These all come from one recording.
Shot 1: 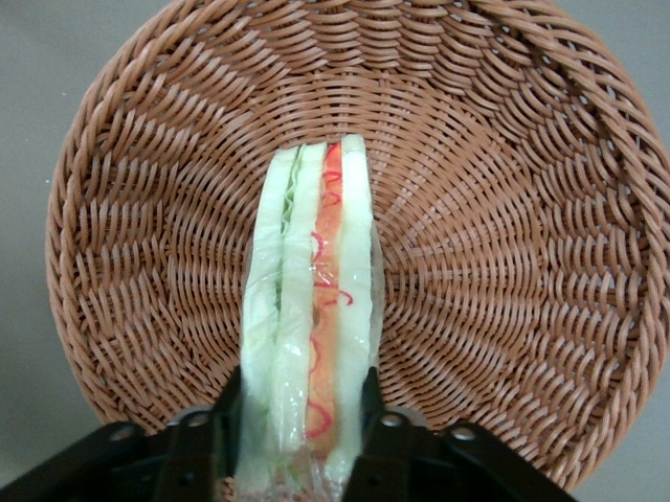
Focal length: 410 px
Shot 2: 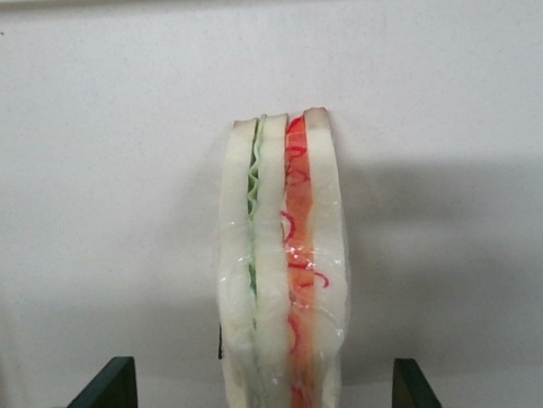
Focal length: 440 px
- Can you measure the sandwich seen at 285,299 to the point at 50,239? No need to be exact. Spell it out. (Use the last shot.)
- Fifteen centimetres
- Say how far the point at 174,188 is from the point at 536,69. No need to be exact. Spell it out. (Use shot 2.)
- Eighteen centimetres
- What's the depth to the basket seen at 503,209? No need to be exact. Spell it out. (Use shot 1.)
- Twenty-one centimetres
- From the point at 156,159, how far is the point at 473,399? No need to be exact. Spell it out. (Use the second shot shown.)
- Twenty-two centimetres
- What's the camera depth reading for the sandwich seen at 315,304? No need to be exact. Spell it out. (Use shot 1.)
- Fifteen centimetres
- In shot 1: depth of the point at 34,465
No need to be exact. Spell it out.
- Twenty-nine centimetres
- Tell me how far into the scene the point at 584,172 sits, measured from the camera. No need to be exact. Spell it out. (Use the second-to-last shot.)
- Eighteen centimetres
